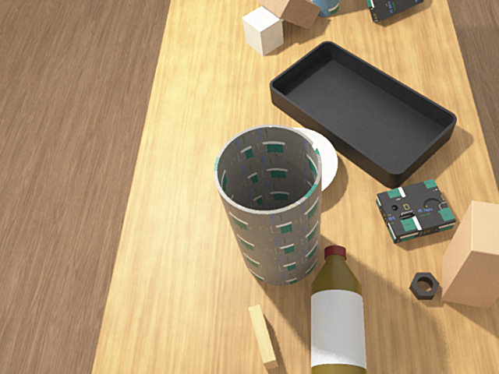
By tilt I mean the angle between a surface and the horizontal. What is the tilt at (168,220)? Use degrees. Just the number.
0
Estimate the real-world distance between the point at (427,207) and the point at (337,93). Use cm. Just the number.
27.1
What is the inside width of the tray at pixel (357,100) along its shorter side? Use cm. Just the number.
14.5
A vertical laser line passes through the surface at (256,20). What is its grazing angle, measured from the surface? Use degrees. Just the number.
90
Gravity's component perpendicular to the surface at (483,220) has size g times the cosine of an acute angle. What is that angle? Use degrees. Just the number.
0
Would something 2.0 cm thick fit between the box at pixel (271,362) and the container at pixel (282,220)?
yep
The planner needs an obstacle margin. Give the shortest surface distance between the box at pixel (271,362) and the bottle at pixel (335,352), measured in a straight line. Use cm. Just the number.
4.2
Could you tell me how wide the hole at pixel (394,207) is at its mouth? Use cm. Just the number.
1.0
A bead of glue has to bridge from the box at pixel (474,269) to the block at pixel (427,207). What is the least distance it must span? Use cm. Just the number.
3.8
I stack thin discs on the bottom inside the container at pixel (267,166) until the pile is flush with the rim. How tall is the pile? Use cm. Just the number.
21.0
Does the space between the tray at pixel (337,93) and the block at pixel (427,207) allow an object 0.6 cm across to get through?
yep
